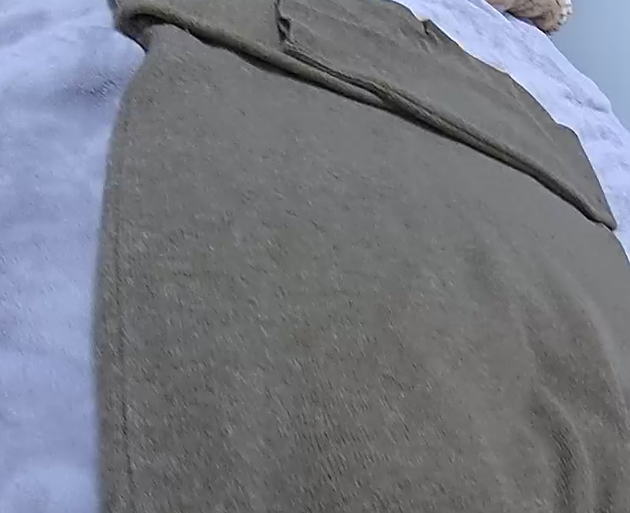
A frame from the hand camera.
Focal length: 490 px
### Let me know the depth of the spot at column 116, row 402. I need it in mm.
Approximately 121 mm

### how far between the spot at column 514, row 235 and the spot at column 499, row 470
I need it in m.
Approximately 0.175 m

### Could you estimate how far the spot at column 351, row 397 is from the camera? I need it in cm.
Approximately 15.3 cm

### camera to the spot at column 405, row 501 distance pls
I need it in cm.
Approximately 13.3 cm

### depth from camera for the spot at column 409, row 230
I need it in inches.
Approximately 9.6 in

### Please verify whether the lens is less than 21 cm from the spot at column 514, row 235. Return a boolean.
False

